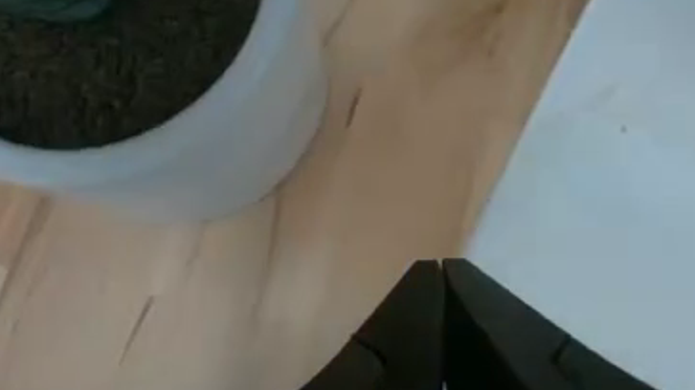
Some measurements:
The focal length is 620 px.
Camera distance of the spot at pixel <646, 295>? Approximately 18.4 cm.
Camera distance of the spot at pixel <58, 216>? Approximately 20.3 cm.
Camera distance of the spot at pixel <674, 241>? Approximately 18.7 cm.
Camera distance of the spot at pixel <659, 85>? Approximately 17.9 cm.
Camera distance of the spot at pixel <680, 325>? Approximately 18.2 cm.
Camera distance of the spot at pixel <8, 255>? Approximately 20.2 cm.
